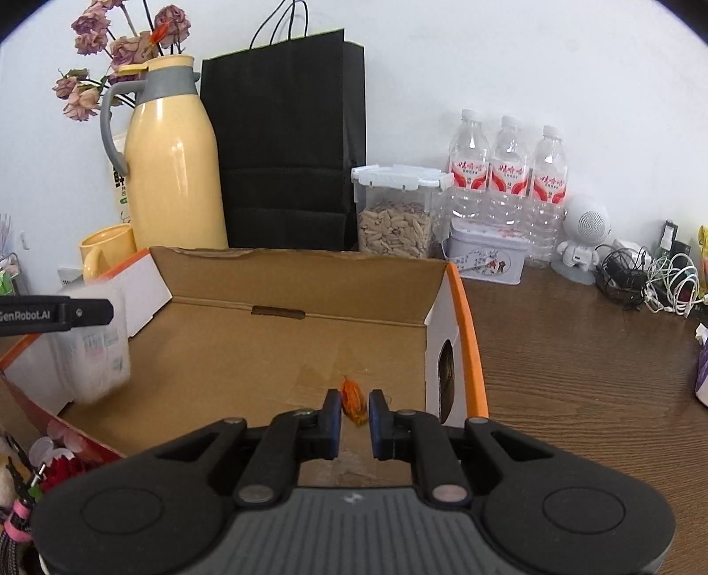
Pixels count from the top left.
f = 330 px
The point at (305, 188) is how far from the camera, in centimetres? 42.9 centimetres
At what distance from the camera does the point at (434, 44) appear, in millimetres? 359 millimetres
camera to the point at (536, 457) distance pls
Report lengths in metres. 0.068 metres
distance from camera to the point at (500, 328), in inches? 12.5 inches
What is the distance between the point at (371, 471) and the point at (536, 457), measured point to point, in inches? 4.8 inches
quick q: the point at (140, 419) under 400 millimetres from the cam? Yes
